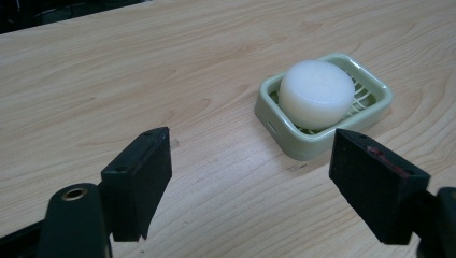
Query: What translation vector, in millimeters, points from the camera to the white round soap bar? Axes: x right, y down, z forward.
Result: (79, -37, 204)
